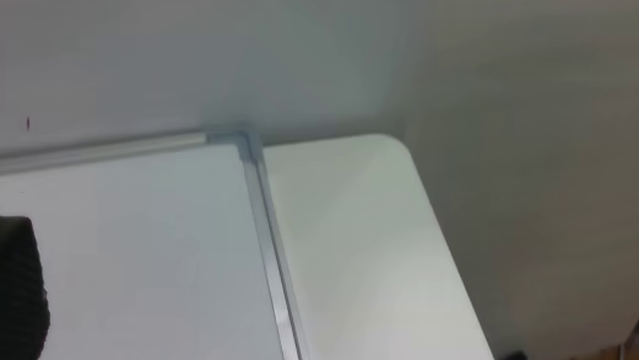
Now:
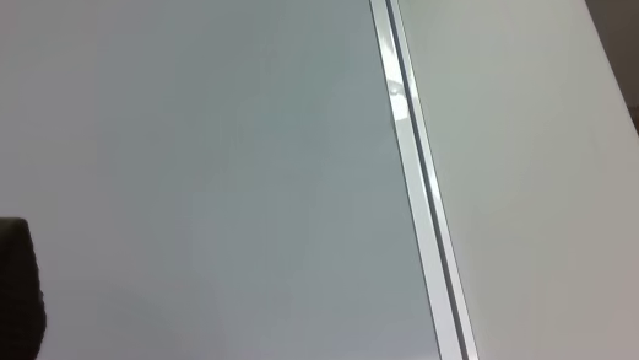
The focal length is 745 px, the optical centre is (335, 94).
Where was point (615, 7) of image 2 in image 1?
[545, 272]
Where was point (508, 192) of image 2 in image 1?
out of view
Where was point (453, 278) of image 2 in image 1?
out of view
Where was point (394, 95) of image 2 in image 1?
out of view
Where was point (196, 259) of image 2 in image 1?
out of view
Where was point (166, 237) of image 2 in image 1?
out of view
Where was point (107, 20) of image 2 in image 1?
out of view
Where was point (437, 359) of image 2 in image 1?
out of view
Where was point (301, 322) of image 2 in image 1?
out of view
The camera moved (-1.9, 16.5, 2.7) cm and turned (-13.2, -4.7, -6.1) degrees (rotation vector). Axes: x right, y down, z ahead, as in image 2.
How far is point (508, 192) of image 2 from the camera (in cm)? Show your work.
In image 1: out of view, so can't triangulate
Depth by eye ≈ 40.9 cm
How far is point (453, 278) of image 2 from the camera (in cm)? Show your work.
In image 1: out of view, so can't triangulate
Depth by eye ≈ 37.7 cm
